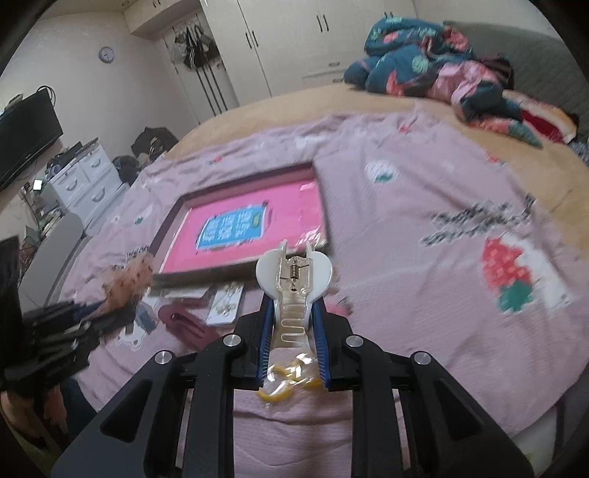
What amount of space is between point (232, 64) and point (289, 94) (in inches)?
51.05

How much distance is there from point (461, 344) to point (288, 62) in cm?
275.1

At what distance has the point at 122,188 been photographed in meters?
1.31

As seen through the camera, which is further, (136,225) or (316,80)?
(316,80)

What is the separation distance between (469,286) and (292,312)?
21.0cm

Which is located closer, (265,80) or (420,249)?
(420,249)

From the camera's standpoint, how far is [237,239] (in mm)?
357

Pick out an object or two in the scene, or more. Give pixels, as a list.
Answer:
- clear packet (285, 382)
- dark red band (188, 320)

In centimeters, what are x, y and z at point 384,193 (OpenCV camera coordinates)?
(14.6, -7.7, 33.0)

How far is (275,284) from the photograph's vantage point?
0.379ft

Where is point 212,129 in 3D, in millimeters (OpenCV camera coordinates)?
(-448, -629, 1103)

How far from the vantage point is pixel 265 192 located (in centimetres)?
43.5

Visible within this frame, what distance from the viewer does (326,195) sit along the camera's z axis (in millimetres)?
365

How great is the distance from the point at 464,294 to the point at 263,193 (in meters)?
0.38

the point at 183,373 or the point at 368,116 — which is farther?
the point at 368,116

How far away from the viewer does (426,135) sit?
44.2 cm

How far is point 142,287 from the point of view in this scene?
0.17 meters

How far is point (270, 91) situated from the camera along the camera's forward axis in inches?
85.98
